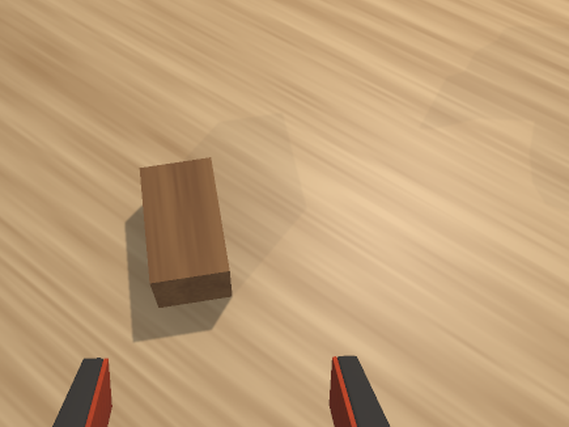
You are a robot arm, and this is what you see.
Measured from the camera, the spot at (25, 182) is 0.256 m away.
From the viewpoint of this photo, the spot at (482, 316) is 0.234 m away.
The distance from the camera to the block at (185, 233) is 0.221 m.
